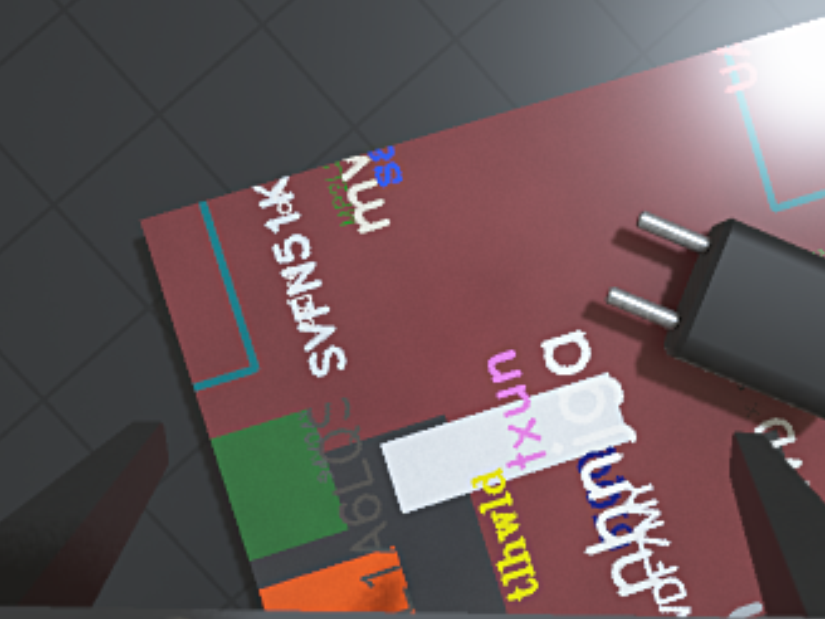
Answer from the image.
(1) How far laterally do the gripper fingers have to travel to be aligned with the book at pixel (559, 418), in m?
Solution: right by 0.016m
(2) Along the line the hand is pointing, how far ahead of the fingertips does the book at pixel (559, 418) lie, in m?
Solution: approximately 0.107m
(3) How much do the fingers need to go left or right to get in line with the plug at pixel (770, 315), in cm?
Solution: right by 6.3cm
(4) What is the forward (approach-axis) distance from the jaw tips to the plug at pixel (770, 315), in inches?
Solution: approximately 4.0in
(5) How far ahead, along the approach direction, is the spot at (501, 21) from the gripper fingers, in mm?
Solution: approximately 157mm
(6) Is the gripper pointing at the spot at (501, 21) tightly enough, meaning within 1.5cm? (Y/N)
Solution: N
